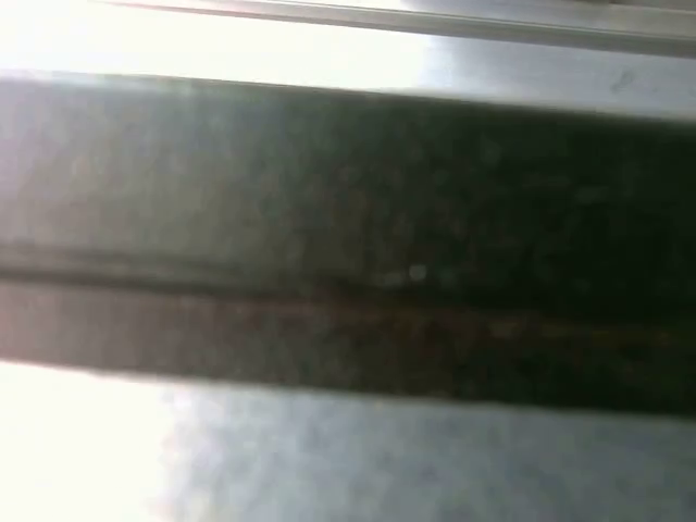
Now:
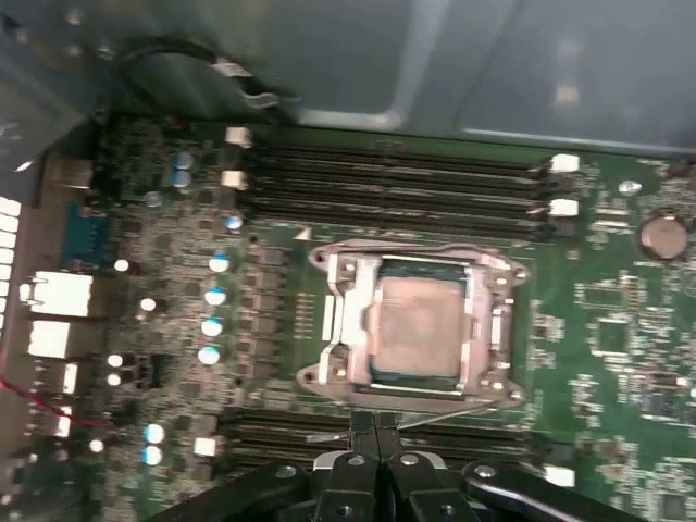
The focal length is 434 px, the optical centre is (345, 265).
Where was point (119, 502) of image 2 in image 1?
out of view
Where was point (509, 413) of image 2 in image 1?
out of view
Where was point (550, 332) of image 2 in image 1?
out of view
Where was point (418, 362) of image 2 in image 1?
out of view
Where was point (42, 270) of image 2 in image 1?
out of view
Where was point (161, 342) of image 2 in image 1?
out of view
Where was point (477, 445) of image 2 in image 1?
out of view
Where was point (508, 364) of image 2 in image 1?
out of view
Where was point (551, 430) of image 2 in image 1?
out of view
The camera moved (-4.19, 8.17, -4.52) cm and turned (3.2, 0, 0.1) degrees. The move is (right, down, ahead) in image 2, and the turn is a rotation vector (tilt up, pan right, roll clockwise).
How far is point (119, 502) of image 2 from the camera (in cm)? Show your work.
Match in image 1: out of view, so can't triangulate
Depth ≈ 19.1 cm
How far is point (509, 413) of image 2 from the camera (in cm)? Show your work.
Match in image 1: out of view, so can't triangulate
Depth ≈ 19.6 cm
